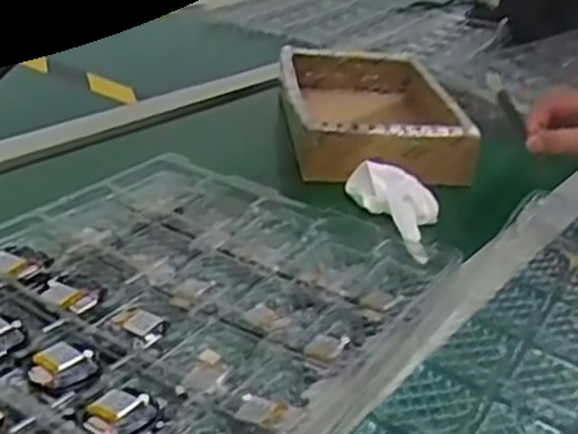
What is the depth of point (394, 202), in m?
0.71
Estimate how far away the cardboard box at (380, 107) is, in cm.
89.7
